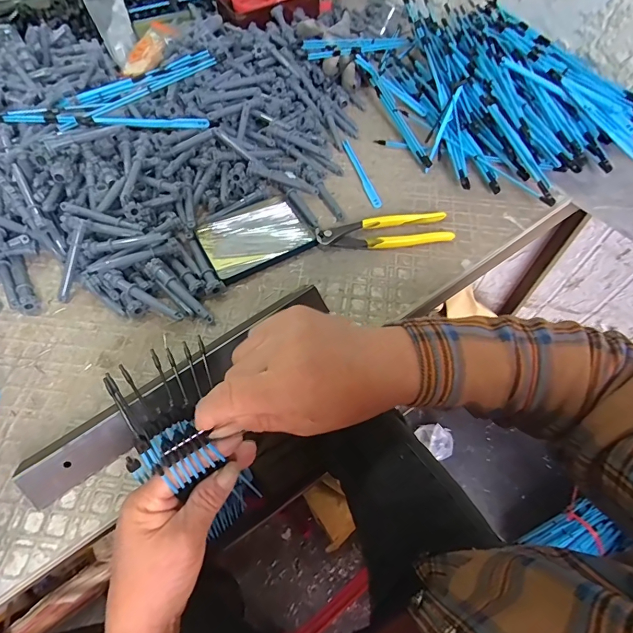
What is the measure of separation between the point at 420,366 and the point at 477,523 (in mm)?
339

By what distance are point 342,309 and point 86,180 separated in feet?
1.175

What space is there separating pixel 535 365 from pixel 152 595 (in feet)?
0.932

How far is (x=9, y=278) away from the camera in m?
0.471

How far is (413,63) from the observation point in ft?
2.128

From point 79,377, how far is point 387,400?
1.077 feet

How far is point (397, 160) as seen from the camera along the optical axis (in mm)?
588

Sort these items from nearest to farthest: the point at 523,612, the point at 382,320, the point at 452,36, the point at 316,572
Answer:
the point at 523,612, the point at 382,320, the point at 452,36, the point at 316,572

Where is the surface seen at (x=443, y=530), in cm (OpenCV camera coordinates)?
(14.6, 24.6, 46.6)

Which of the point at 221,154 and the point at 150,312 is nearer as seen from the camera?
the point at 150,312

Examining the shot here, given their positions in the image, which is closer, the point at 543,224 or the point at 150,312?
the point at 150,312

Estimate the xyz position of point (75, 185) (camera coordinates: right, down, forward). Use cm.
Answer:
(-29.6, -16.1, 49.8)

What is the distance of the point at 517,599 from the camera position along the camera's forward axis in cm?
24.6

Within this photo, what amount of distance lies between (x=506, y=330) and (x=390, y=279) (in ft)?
0.667

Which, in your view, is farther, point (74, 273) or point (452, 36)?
point (452, 36)

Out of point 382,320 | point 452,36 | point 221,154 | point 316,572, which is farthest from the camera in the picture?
point 316,572

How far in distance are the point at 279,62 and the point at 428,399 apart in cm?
59.4

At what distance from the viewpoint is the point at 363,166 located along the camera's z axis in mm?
576

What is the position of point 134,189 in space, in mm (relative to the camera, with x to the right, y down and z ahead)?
(-225, -156, 499)

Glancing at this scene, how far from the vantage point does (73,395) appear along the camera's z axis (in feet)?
1.315

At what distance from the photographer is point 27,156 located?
488 millimetres

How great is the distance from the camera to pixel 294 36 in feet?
2.153

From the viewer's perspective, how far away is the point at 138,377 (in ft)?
1.346
